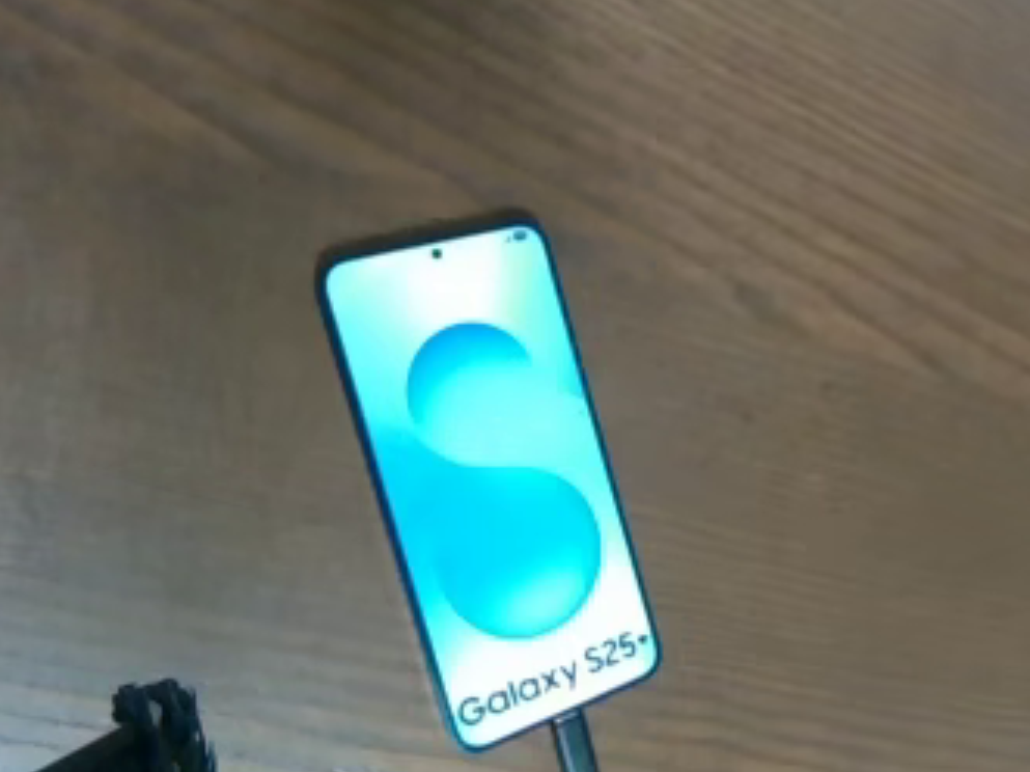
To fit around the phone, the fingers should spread 2.8 inches.
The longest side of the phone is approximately 6.3 inches.
